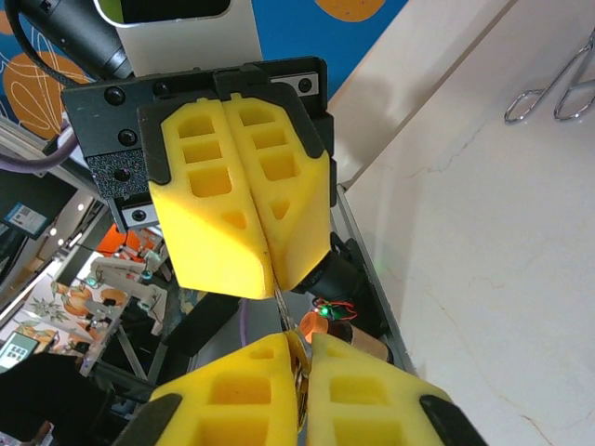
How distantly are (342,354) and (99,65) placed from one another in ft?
0.612

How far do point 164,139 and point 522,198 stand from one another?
0.361 meters

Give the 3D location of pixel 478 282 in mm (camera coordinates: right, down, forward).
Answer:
(172, 56, 343)

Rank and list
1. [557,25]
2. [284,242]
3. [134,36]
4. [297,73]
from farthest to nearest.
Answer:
[557,25], [297,73], [134,36], [284,242]

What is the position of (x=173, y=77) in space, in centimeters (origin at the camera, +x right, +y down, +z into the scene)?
(-4.4, -5.2, 12.9)

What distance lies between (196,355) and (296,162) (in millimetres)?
872

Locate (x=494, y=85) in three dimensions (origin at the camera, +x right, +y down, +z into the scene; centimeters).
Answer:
(27.6, -19.1, 50.3)

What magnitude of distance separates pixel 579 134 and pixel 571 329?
19.4 centimetres

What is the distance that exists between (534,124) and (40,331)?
458.4cm

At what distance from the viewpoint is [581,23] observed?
0.426m

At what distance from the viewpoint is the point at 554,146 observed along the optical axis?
0.356 m

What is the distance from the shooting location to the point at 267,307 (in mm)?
692

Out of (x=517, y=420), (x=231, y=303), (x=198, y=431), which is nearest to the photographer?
(x=198, y=431)

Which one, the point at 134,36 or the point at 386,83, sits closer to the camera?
the point at 134,36

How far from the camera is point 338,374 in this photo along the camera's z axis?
0.072 m

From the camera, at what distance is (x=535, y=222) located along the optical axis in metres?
0.327

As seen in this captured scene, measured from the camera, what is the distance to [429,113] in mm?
614

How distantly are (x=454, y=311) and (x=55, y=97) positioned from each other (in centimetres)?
70.8

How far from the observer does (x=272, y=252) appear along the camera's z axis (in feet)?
0.285

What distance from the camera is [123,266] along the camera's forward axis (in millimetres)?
1467

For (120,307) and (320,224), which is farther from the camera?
(120,307)

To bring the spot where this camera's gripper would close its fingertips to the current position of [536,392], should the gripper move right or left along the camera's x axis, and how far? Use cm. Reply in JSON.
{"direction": "right", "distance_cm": 16.6}

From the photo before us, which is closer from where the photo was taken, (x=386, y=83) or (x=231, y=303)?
(x=386, y=83)

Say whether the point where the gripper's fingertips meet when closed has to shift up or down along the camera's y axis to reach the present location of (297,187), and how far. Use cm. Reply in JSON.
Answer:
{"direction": "up", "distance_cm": 4.3}

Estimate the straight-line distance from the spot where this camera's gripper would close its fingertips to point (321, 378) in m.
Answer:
0.025

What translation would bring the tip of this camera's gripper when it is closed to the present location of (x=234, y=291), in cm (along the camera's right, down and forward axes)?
(-1.7, -1.6, 0.2)

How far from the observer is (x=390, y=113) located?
0.711 m
